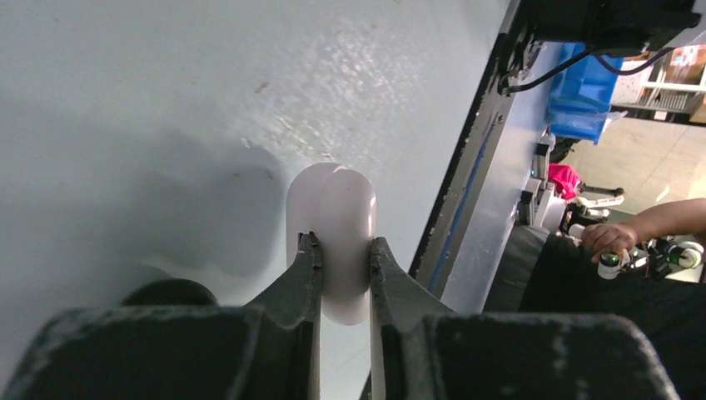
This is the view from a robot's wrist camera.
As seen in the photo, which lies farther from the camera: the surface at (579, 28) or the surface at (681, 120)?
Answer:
the surface at (681, 120)
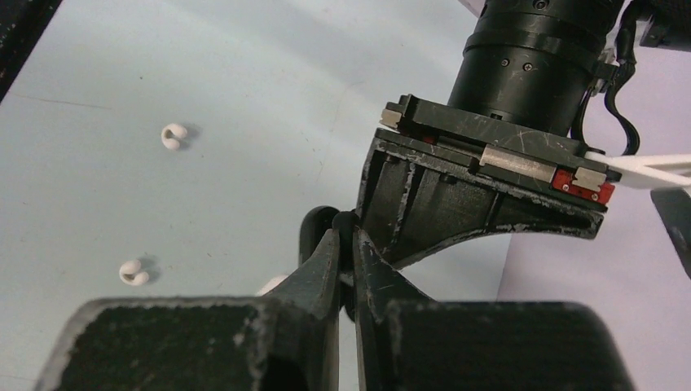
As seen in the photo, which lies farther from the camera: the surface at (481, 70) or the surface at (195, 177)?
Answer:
the surface at (195, 177)
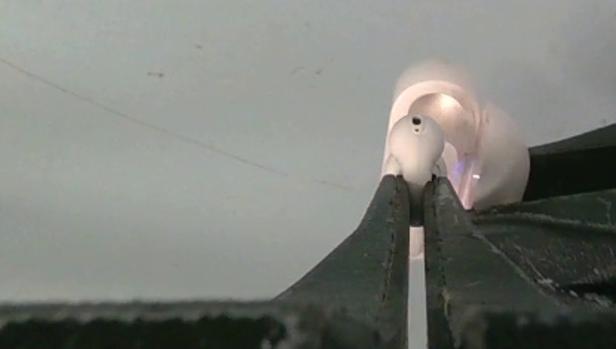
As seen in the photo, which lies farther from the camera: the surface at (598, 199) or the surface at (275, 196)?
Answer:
the surface at (275, 196)
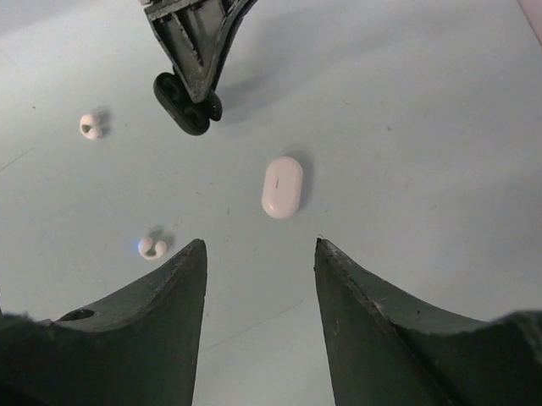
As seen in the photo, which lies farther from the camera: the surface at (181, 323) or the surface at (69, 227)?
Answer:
the surface at (69, 227)
